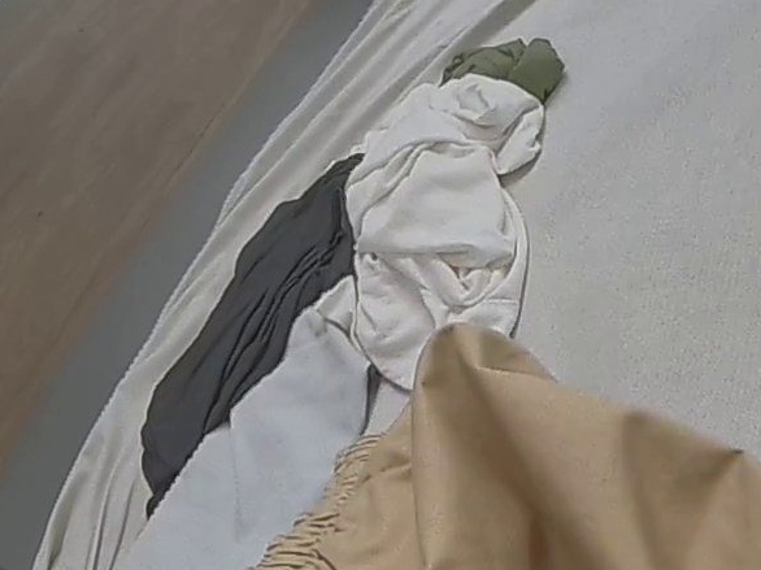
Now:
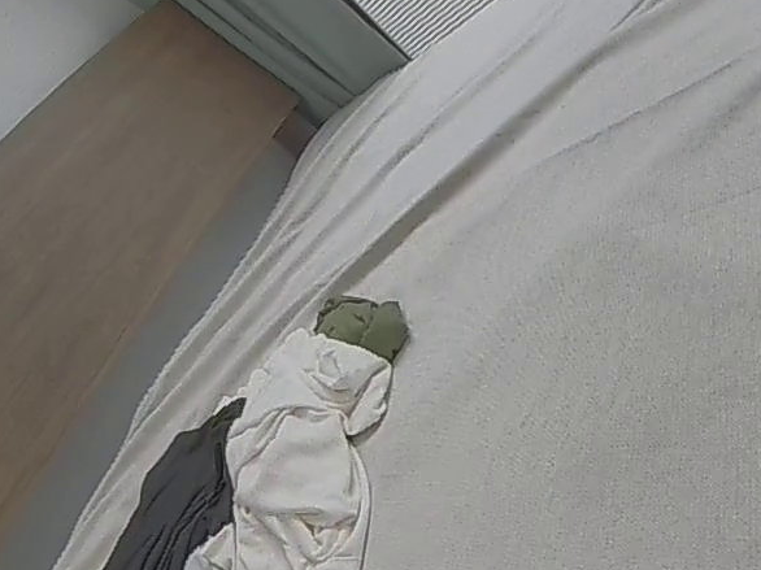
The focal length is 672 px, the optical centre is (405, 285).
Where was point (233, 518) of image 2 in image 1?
[354, 269]
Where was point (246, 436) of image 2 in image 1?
[371, 179]
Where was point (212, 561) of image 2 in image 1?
[327, 318]
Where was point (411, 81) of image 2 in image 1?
out of view
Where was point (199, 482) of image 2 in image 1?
[308, 241]
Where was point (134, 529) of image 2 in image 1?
[228, 302]
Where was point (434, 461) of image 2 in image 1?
[614, 190]
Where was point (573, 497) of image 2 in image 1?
out of view
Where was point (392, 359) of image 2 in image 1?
[545, 98]
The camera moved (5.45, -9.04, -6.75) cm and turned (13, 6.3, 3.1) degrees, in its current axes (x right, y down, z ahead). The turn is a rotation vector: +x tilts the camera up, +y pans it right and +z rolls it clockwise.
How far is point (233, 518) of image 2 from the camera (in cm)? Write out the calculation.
In image 1: (354, 269)
Lens distortion: too large to triangulate
Depth ≈ 51.9 cm
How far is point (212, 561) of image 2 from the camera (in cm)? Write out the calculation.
In image 1: (327, 318)
Lens distortion: too large to triangulate
Depth ≈ 49.9 cm
